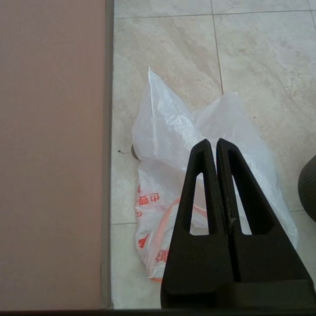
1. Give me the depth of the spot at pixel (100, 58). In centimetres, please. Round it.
72 cm
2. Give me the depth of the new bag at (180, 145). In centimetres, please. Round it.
55 cm
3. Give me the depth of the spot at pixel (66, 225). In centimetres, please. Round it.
45 cm
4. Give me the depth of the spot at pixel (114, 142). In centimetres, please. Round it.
74 cm
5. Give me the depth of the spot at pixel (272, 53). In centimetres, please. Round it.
81 cm
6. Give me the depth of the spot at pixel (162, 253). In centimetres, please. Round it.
58 cm
